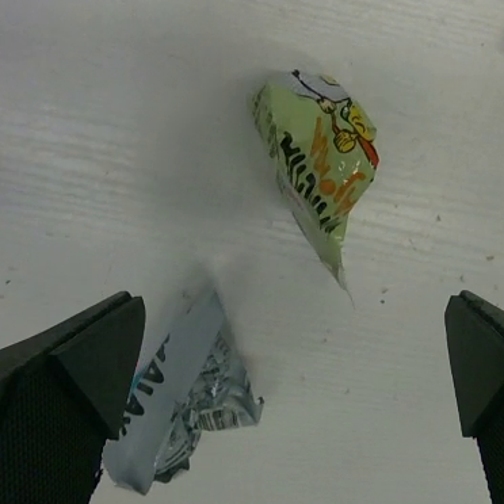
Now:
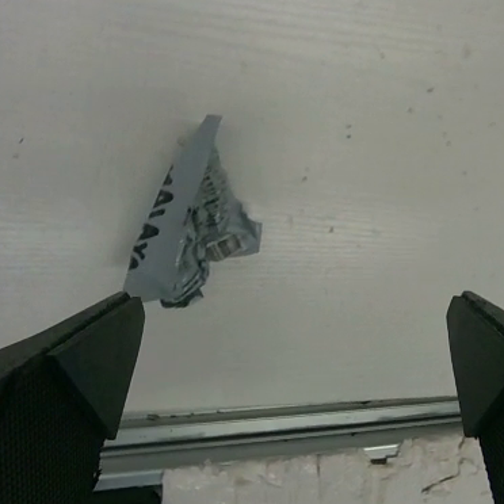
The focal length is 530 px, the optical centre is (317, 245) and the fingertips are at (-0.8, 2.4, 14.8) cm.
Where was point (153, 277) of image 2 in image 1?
[132, 460]
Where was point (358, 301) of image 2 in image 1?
[366, 463]
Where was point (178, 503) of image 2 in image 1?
out of view
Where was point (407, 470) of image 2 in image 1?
out of view
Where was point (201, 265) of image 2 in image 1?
[191, 433]
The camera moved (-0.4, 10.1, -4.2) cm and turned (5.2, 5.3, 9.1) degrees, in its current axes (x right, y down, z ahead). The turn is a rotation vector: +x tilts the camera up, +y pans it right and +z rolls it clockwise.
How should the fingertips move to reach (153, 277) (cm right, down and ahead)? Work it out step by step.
Match in image 1: (132, 460)
Lens distortion: small
With the camera's turn undone = (132, 460) rotated by (-5.2, -5.3, -9.1) degrees = (109, 561)
Shift in y = 561 - 277 = 284 px
Pixels from centre = 561 - 245 = 316 px
Depth = (focal length · move down - pixels from centre · move ahead) / shift = (530 · 10.1 - 316 · (-4.2)) / 284 = (5353 - (-1327.2)) / 284 = 6680.2 / 284 = 23.5 cm
Right of the camera = (x - centre x) · depth / focal length = (153 - 317) · 23.5 / 530 = -7.3 cm
Down from the camera = (y - centre y) · depth / focal length = (277 - 245) · 23.5 / 530 = 1.4 cm
Offset = (right, down, depth) - fingertips = (-7.3, 1.4, 23.5) - (-0.8, 2.4, 14.8) = (-6.5, -1.0, 8.7) cm
Between the fingers? no
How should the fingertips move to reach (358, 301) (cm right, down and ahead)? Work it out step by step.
Match in image 1: (366, 463)
Lens distortion: small
With the camera's turn undone = (366, 463) rotated by (-5.2, -5.3, -9.1) degrees = (357, 512)
Shift in y = 512 - 301 = 211 px
Pixels from centre = 512 - 245 = 267 px
Depth = (focal length · move down - pixels from centre · move ahead) / shift = (530 · 10.1 - 267 · (-4.2)) / 211 = (5353 - (-1121.4)) / 211 = 6474.4 / 211 = 30.7 cm
Right of the camera = (x - centre x) · depth / focal length = (358 - 317) · 30.7 / 530 = 2.4 cm
Down from the camera = (y - centre y) · depth / focal length = (301 - 245) · 30.7 / 530 = 3.2 cm
Offset = (right, down, depth) - fingertips = (2.4, 3.2, 30.7) - (-0.8, 2.4, 14.8) = (3.2, 0.8, 15.9) cm
Between the fingers? no
